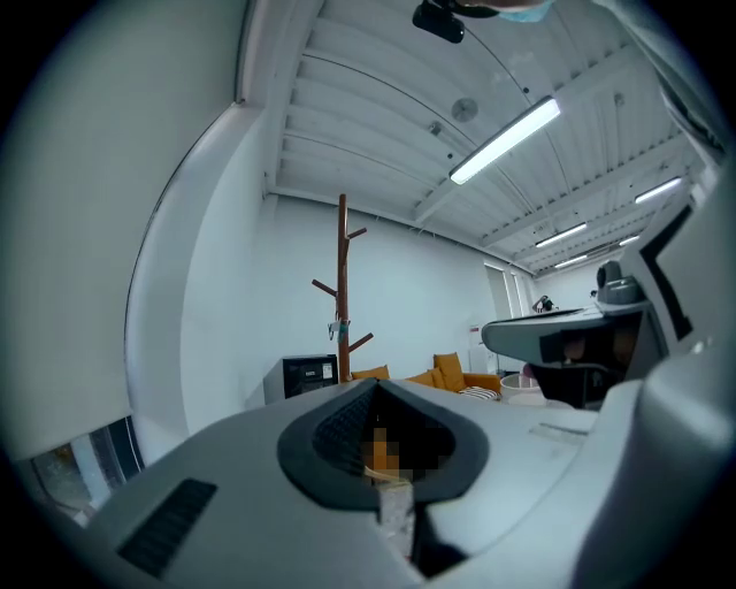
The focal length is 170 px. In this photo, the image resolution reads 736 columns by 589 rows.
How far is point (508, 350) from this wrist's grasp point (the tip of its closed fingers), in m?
0.100

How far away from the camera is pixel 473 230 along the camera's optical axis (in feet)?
9.692

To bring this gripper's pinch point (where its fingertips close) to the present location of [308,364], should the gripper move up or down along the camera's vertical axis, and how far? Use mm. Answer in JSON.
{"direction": "down", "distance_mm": 442}

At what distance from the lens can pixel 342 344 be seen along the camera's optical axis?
50.9 centimetres

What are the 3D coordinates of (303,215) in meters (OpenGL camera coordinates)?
(-0.771, 0.892, -1.812)

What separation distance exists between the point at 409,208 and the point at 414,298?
1.343 metres

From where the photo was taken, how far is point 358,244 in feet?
6.644

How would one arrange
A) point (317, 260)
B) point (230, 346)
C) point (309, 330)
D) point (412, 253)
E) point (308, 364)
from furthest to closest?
1. point (412, 253)
2. point (317, 260)
3. point (309, 330)
4. point (308, 364)
5. point (230, 346)

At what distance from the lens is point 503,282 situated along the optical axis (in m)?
3.800

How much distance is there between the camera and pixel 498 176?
5.463 ft

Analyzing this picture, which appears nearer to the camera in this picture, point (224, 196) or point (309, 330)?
point (224, 196)

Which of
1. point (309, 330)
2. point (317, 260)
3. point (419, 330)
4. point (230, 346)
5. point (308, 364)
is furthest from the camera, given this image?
point (419, 330)

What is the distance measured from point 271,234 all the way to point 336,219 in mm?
776

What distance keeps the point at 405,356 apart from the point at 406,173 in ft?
6.931

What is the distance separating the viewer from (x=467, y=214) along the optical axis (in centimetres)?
249.0

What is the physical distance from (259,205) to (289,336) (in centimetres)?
134.0

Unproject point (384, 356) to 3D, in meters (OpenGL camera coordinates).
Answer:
(0.150, -0.669, -1.794)

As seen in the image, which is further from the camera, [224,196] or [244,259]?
[244,259]

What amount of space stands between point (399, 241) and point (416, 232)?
43.7cm

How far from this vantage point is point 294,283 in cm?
159.8

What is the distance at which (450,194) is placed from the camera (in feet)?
6.118

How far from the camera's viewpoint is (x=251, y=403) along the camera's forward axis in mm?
1122

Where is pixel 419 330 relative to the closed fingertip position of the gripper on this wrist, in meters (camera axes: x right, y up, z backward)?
(0.592, -0.405, -1.967)

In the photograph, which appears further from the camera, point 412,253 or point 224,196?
point 412,253

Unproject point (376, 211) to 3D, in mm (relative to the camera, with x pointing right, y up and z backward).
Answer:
(78, 1084, -2145)

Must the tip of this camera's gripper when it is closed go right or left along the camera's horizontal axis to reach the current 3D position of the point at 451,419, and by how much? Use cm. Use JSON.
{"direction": "right", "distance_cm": 2.4}

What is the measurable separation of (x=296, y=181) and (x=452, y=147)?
5.784 feet
